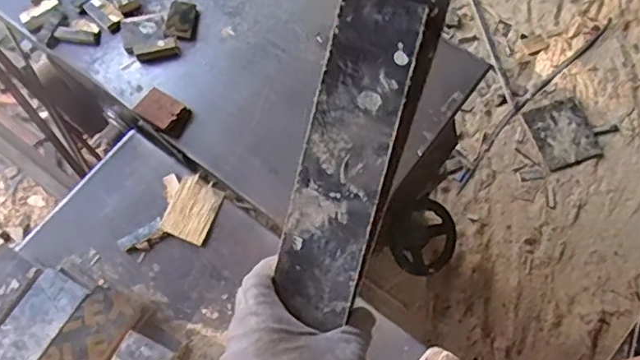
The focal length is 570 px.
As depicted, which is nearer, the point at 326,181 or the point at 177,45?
the point at 326,181

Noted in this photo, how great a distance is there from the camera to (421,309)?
1.367 meters

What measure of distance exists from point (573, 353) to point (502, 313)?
19.4 centimetres

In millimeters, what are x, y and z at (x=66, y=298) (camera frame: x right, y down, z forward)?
(-303, 142, 698)

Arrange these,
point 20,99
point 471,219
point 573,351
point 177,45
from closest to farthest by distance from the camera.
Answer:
point 177,45 → point 20,99 → point 573,351 → point 471,219

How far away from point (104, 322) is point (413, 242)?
1.574ft

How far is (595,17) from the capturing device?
6.017ft

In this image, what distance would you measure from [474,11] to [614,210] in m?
0.748

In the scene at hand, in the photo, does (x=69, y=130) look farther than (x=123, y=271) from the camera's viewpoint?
Yes

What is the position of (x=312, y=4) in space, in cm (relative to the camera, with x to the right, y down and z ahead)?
(-1.1, -27.8, 91.0)

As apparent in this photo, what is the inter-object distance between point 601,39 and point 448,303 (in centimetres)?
105.9

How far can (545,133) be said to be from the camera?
1.649 metres

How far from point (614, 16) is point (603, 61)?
186mm

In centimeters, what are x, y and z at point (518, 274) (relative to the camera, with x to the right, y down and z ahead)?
(53.1, 25.1, 149.8)

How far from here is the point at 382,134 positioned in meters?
0.406

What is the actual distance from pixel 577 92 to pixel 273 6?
119.5 cm

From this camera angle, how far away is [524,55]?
177.3 centimetres

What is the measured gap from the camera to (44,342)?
0.680m

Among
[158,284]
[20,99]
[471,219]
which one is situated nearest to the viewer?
[158,284]

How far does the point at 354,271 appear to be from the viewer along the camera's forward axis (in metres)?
0.418

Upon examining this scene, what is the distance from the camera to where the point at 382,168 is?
41.1 centimetres

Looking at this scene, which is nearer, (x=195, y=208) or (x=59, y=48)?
(x=195, y=208)

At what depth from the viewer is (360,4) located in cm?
40.0
